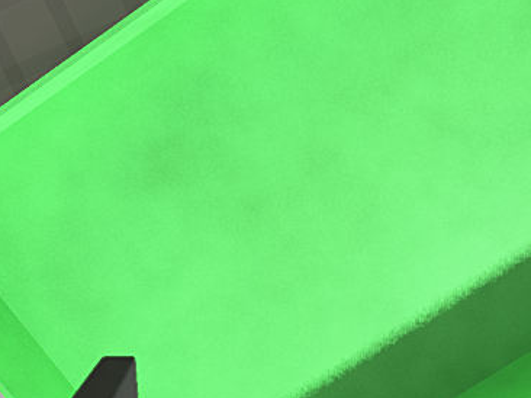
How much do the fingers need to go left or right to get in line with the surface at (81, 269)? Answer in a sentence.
The side offset from the fingertips to the surface at (81, 269) works out to 0.097 meters to the left.
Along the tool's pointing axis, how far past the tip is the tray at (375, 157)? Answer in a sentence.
Projected onto the approach axis, the distance from the fingertips to the tray at (375, 157) comes to 0.109 meters.
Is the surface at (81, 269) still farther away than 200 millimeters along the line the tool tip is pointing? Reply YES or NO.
NO
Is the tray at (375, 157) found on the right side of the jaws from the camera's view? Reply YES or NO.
YES
